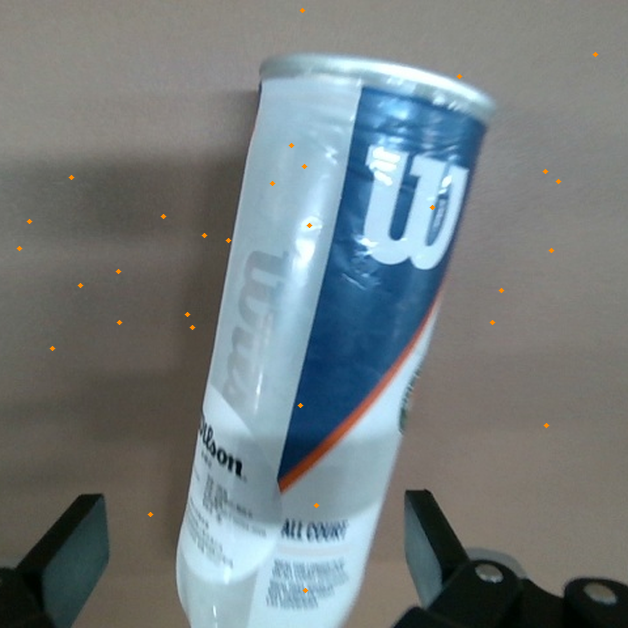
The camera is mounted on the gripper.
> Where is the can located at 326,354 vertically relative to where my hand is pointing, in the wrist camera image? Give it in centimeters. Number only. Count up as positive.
+5.2
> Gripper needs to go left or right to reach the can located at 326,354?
right
